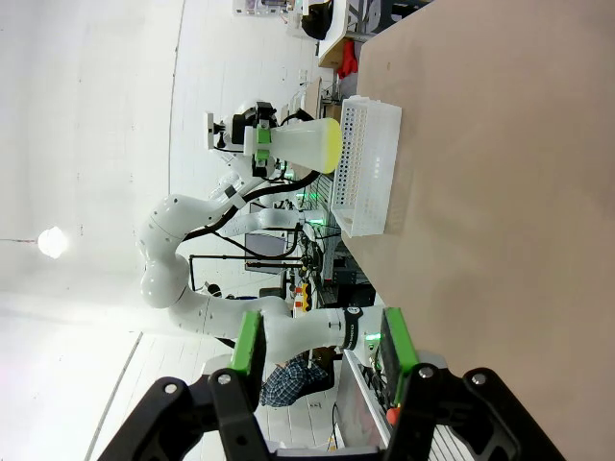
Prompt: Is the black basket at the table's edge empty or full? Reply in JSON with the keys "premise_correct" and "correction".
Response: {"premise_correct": false, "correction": "The basket at the table's edge is white, not black."}

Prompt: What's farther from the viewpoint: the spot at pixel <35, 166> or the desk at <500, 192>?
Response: The spot at pixel <35, 166>

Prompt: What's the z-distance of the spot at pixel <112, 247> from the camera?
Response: Roughly 13.7 feet

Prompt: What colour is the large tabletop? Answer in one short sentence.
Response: The large tabletop is tan.

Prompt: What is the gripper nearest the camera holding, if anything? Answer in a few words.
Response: Nothing; it is empty.

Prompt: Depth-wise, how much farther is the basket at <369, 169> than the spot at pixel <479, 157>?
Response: Roughly 1.0 feet

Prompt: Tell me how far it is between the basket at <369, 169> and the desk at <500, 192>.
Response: Roughly 1.2 feet

